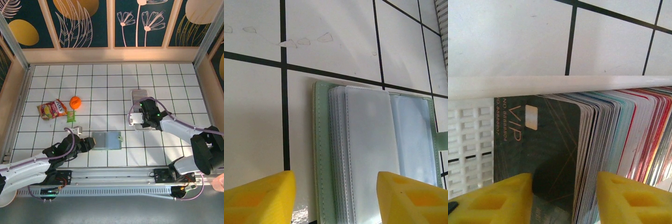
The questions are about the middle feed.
How far do the arm's fingertips sit from the card holder at 371,140? Reply in plain English. Answer: Measured from the fingertips, the card holder at 371,140 is 49 mm away.
